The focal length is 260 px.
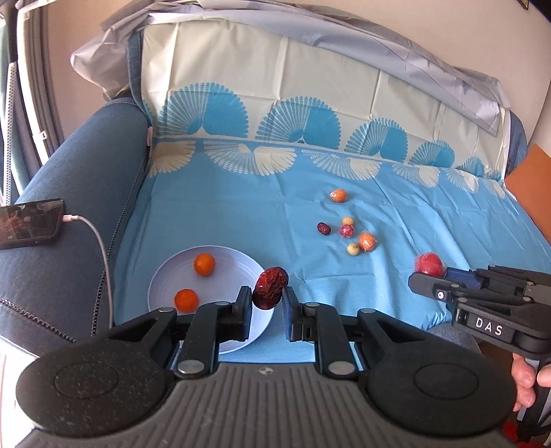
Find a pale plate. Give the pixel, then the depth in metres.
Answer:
[237,265], 0.448 metres

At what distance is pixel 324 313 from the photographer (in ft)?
0.318

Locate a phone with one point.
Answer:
[29, 222]

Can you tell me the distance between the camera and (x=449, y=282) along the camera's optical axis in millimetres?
164

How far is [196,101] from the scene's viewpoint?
63.2 centimetres

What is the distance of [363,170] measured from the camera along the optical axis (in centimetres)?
77.1

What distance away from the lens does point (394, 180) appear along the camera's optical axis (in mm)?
764

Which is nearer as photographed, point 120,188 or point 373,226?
point 120,188

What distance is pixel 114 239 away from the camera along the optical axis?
16.07 inches

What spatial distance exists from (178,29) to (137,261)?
61.1 cm

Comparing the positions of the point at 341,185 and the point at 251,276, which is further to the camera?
the point at 341,185

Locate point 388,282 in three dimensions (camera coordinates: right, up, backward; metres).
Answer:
(0.241, -0.105, -0.470)

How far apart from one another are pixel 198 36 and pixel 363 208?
2.136ft

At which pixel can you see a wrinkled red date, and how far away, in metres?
[270, 287], 0.146 metres

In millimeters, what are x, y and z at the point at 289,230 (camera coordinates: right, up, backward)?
(45, 0, -549)

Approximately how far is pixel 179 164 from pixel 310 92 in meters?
0.436

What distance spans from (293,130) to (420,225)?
46.9cm

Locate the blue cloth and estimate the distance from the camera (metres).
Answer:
(241, 206), 0.577 metres

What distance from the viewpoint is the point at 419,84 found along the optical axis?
26.70 inches

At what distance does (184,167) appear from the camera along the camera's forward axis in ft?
2.145

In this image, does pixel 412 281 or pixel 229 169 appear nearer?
pixel 412 281
